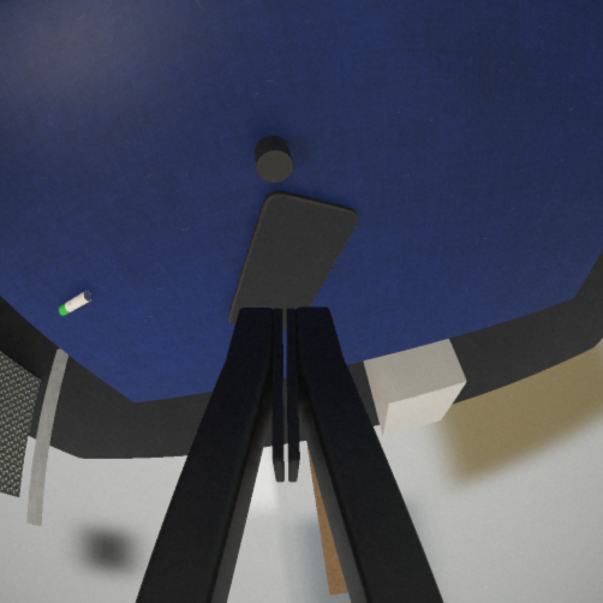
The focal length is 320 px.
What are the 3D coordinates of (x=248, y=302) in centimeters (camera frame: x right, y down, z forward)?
(-4.7, 0.1, 28.3)

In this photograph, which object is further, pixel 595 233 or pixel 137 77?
pixel 595 233

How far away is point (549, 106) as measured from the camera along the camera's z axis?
0.165 metres

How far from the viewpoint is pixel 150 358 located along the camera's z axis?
1.138 feet

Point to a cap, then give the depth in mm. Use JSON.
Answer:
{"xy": [273, 159], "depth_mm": 167}

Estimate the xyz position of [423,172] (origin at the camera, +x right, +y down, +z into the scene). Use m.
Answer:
(0.090, -0.095, 0.212)

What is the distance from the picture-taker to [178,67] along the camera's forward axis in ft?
0.444

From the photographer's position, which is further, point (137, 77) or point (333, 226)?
point (333, 226)

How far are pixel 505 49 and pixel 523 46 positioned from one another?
0.018 meters

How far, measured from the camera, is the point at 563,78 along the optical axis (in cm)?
14.5

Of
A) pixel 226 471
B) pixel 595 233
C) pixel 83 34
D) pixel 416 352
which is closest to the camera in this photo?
pixel 226 471

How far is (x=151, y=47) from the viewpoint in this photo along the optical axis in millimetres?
122

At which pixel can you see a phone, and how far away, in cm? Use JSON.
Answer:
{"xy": [291, 252], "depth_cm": 24.6}

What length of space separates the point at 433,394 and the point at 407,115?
88.4 cm

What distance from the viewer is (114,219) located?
0.202 m

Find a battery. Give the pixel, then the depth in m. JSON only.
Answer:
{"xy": [75, 303], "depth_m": 0.245}

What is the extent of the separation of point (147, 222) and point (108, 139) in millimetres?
70

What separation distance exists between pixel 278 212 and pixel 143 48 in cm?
13.9

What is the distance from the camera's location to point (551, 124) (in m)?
0.178

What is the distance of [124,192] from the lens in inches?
7.42
